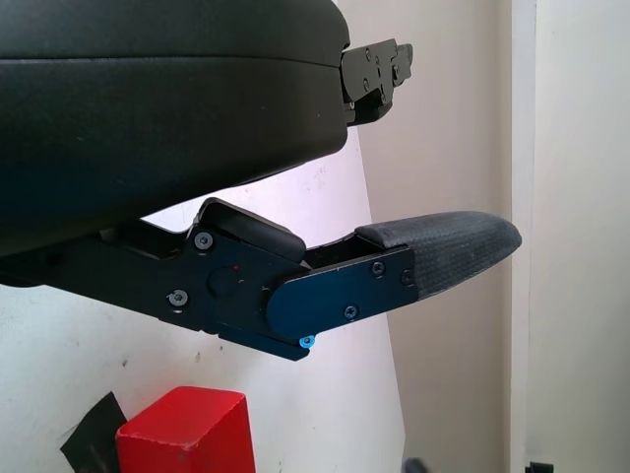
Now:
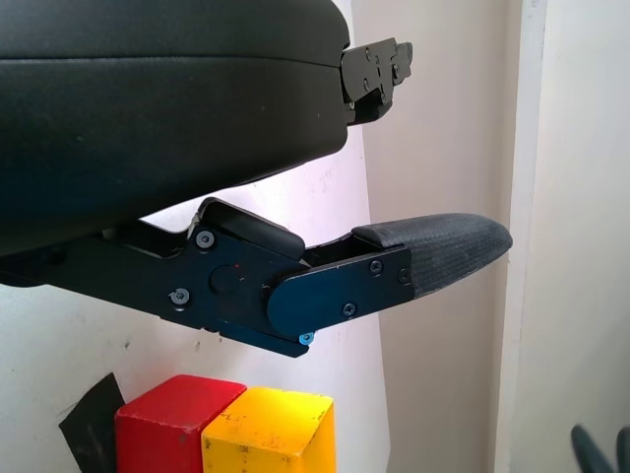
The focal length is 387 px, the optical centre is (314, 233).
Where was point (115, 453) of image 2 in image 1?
[119, 470]
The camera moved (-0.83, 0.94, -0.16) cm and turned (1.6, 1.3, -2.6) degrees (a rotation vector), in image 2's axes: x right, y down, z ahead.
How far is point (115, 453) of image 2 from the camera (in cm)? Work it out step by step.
Same point in image 1: (119, 470)
Lens distortion: small
Corrected for the turn = (119, 470) rotated by (-1.6, -1.3, 2.6) degrees = (93, 479)
Shift in y = 479 − 453 = 26 px
Pixels from centre = 479 − 233 = 246 px
Depth = (focal length × move down − pixels from centre × move ahead) / shift = (387 × 0.94 − 246 × (-0.16)) / 26 = (363.78 − (-39.36)) / 26 = 403.14 / 26 = 15.5 cm
